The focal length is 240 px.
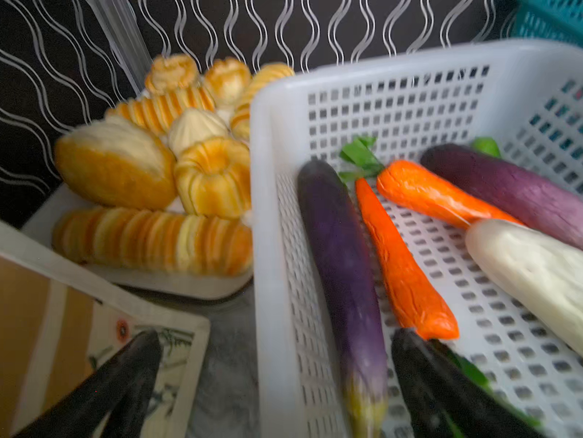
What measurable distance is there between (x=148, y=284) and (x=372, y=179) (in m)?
0.222

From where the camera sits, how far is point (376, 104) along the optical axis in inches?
8.87

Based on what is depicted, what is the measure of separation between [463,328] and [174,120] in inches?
13.09

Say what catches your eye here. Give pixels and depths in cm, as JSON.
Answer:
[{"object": "white basket", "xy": [274, 235], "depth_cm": 12.1}]

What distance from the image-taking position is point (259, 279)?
0.354 ft

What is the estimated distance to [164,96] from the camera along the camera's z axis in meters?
0.312

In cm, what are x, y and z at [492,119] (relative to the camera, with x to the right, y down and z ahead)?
(19.3, -9.0, 24.3)

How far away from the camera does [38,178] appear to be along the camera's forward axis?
255mm

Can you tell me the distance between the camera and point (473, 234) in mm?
192

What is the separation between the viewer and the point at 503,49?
8.47 inches

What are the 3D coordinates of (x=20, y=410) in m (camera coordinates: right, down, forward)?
(-0.093, 0.061, 0.082)

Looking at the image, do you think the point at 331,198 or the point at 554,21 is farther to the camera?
the point at 554,21

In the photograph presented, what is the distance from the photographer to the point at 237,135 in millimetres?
296

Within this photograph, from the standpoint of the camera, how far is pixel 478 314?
19.4 cm

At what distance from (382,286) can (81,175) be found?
0.957 feet

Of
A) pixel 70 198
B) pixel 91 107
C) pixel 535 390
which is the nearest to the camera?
pixel 535 390

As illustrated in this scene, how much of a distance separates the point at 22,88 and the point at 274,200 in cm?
32.1

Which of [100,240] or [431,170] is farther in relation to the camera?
[431,170]
